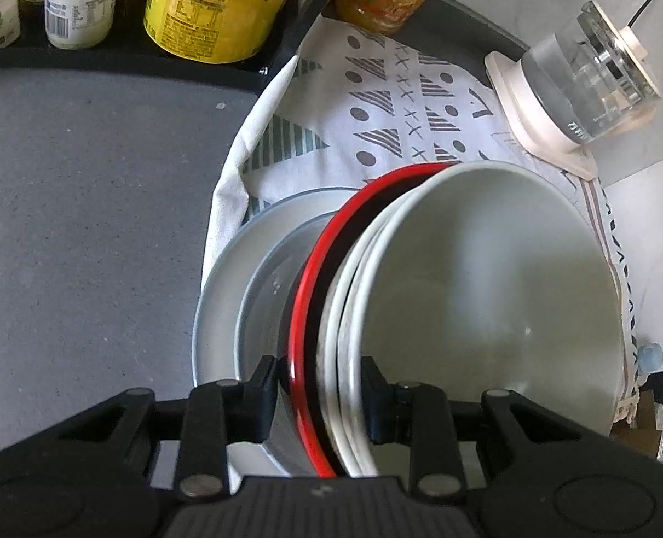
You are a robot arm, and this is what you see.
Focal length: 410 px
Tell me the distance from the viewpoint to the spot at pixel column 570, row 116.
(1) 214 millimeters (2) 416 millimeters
(2) 416 millimeters

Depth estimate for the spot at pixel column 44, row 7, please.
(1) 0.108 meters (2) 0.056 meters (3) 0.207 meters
(3) 0.207 meters

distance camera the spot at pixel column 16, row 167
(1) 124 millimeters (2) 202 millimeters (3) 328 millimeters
(2) 202 millimeters

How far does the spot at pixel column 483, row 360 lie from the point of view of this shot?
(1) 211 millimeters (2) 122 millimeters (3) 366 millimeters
(1) 211 millimeters

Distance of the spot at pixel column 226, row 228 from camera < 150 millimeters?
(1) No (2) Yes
(1) No

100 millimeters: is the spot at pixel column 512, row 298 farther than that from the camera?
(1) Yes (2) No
(1) Yes

